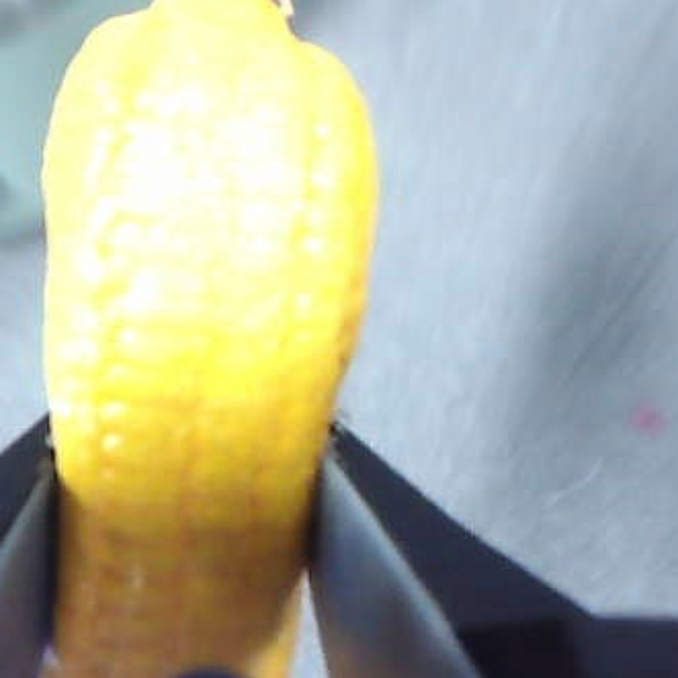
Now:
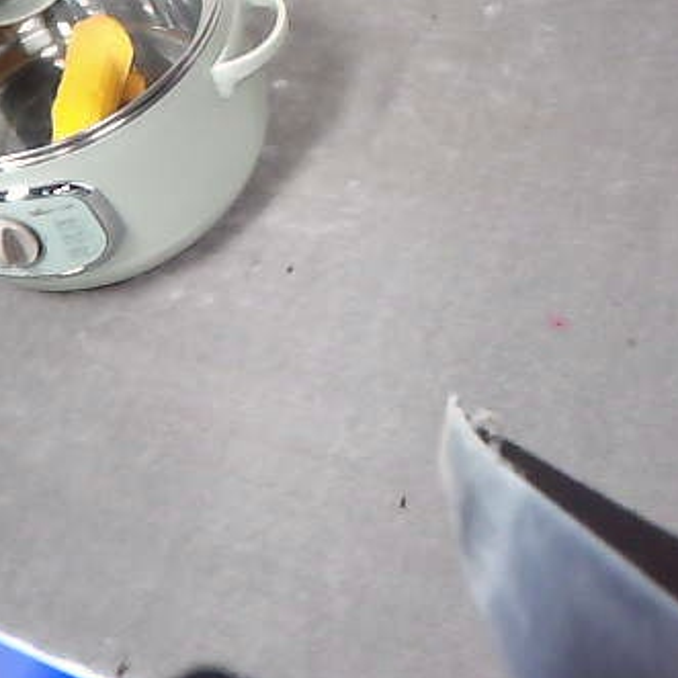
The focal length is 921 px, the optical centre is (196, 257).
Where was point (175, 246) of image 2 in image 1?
hidden
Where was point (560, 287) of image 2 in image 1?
[662, 358]
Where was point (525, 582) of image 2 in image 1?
on the gripper
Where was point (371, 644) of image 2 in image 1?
out of view
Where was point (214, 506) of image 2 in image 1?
hidden
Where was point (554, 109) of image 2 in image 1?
out of view
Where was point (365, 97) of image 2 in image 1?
out of view
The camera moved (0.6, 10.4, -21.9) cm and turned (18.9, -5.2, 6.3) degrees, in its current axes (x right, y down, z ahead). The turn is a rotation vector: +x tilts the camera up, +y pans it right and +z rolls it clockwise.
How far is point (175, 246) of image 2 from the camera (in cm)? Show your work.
In image 1: hidden, so can't triangulate
Depth ≈ 56.7 cm
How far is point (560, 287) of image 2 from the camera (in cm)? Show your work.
In image 1: (662, 358)
Lens distortion: small
Corrected for the turn = (662, 358) rotated by (-18.9, 5.2, -6.3) degrees = (850, 637)
Parallax in y = 637 − 287 = 350 px
Pixels from centre = 637 − 257 = 380 px
Depth = (focal length × move down − pixels from centre × move ahead) ÷ parallax = (921 × 10.4 − 380 × (-21.9)) ÷ 350 = (9578.4 − (-8322)) ÷ 350 = 17900.4 ÷ 350 = 51.1 cm
